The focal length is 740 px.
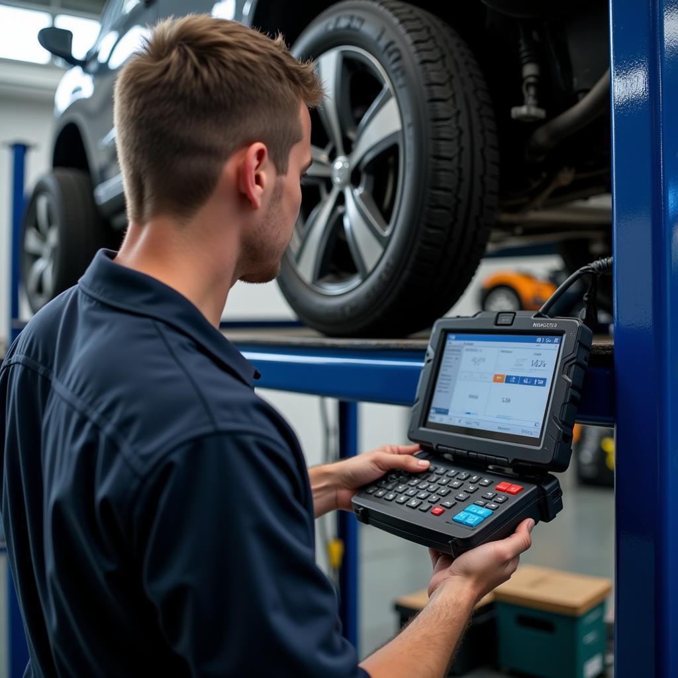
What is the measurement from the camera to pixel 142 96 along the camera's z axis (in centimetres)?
70

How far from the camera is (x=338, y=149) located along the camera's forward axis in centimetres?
134

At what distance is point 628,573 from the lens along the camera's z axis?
2.53 feet

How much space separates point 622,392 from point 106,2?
5221mm

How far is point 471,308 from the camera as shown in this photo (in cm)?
636

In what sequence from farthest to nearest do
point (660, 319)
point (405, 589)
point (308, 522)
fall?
point (405, 589) → point (660, 319) → point (308, 522)

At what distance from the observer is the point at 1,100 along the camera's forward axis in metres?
5.16

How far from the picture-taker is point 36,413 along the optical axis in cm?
72

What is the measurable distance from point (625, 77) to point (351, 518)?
197 cm

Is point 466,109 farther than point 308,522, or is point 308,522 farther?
point 466,109

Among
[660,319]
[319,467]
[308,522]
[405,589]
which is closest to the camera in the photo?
[308,522]

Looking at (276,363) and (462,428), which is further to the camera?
(276,363)

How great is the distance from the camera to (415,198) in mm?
1142

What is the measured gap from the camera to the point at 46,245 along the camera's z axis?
2.58 meters

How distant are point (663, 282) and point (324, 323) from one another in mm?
720

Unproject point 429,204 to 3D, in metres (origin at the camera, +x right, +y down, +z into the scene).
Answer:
(0.14, -0.21, 1.13)

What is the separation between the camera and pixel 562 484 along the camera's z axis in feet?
18.6

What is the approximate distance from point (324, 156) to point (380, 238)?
0.25m

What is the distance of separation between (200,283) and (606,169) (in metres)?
1.15

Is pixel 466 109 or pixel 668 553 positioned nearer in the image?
pixel 668 553

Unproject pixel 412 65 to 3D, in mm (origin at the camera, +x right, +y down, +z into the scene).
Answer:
(113, -423, 1149)

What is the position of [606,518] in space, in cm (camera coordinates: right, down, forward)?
(174, 117, 481)

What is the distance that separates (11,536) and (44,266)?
2.02 metres
